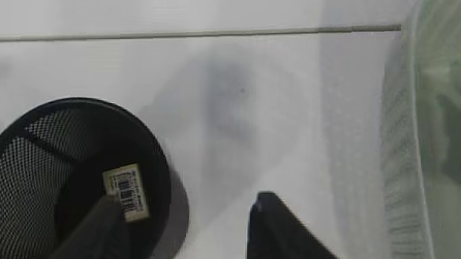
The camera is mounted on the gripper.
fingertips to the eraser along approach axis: 0.149 m
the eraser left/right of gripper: left
